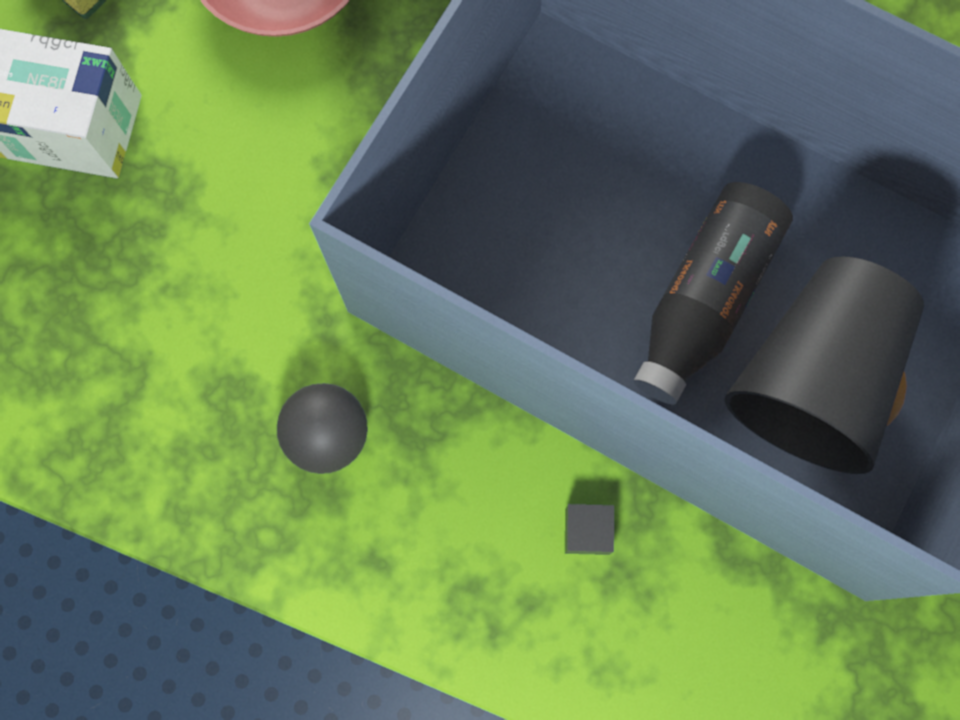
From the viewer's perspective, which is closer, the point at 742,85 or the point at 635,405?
the point at 635,405

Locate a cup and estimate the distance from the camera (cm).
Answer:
(832, 366), 61.4 cm

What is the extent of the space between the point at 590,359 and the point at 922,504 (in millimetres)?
222

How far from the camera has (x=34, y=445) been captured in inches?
29.59

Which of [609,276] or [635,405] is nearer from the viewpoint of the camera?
[635,405]

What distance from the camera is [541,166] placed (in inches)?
31.11

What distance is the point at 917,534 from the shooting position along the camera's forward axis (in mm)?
678

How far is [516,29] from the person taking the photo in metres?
0.779

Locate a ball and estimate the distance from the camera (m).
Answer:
(322, 428), 0.696 m

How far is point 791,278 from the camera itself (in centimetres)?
77.0

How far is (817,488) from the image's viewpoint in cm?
73.8

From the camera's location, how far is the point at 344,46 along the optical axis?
0.815 metres

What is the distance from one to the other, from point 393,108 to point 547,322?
203mm

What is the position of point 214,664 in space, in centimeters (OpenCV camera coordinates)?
(-33.7, 38.7, 146.7)

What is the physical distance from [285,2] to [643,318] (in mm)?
339

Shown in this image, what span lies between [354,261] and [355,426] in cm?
12.3

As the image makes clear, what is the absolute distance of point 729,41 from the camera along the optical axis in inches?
28.61

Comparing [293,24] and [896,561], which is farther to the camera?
[293,24]

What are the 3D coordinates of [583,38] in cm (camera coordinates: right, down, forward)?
(7.3, -22.6, 81.2)
